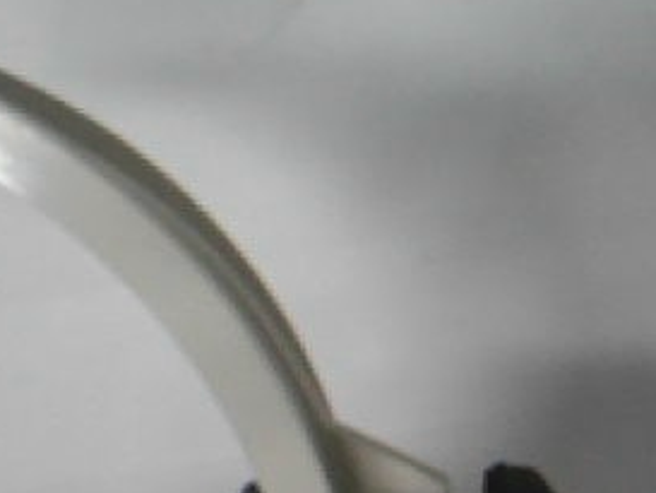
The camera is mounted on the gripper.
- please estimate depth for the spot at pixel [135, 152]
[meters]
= 0.110
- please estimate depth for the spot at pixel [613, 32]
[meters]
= 0.178
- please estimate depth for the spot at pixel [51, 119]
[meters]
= 0.101
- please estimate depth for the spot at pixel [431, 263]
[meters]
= 0.183
